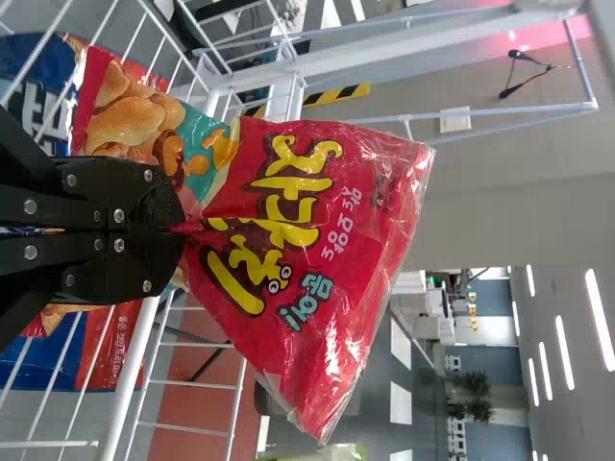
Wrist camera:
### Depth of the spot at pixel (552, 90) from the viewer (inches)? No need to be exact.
approx. 56 inches

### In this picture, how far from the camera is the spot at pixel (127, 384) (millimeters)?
approx. 276 millimeters

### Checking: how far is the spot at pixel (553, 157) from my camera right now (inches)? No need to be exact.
approx. 52 inches

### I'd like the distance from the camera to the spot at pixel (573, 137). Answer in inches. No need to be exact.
approx. 51 inches

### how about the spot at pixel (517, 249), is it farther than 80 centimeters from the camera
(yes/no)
yes

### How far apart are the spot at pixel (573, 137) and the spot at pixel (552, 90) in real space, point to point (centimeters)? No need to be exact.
approx. 24 centimeters

